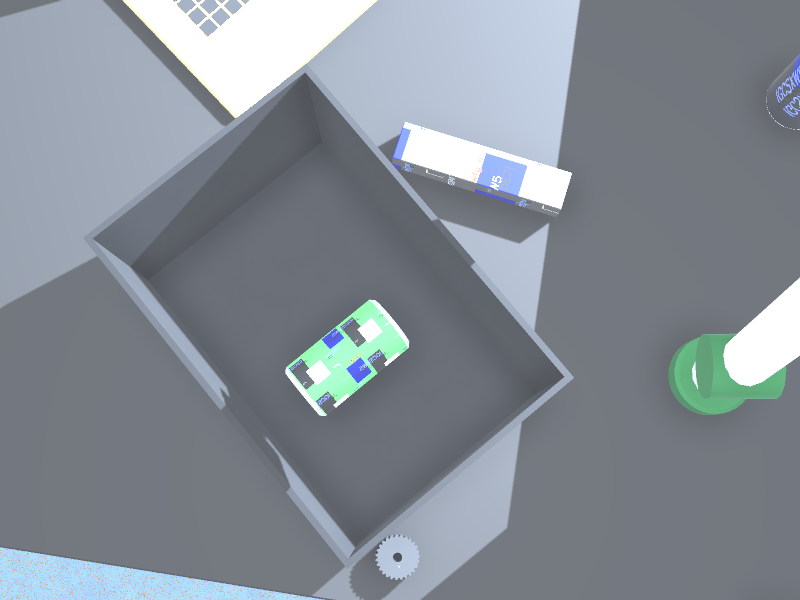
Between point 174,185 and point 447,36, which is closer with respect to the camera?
point 174,185

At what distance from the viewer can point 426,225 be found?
3.383ft

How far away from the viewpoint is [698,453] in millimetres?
1176

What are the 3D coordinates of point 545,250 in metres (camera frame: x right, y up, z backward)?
(0.162, 0.055, -1.211)

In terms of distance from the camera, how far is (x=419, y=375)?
1187 millimetres

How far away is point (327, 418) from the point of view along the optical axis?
1.180 metres

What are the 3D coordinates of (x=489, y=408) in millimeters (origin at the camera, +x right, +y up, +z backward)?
(97, -118, -1181)

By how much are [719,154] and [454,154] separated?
30.3 cm

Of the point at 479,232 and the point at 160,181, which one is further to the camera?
the point at 479,232

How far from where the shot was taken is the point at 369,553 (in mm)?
1161

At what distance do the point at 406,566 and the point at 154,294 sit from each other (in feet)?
1.273

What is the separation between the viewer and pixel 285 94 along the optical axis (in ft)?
3.365

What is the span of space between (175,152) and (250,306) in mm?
197

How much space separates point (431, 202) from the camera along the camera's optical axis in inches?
48.03

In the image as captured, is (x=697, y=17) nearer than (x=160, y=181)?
No

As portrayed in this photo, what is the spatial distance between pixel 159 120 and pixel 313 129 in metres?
0.192

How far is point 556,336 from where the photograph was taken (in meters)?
1.196

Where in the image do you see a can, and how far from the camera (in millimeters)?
(347, 357), 1124 millimeters
